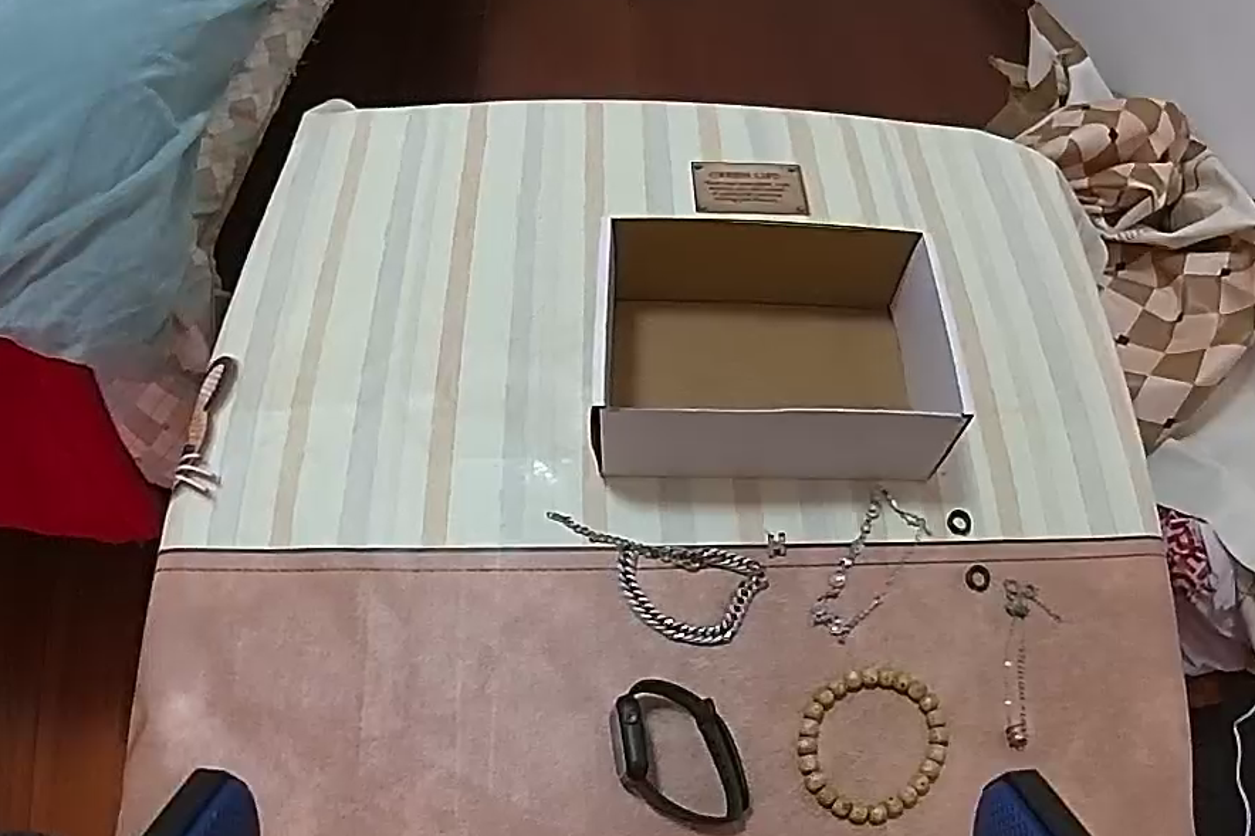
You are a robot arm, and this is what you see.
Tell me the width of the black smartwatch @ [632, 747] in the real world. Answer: 57 mm
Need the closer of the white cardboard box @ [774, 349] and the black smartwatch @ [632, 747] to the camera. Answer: the black smartwatch
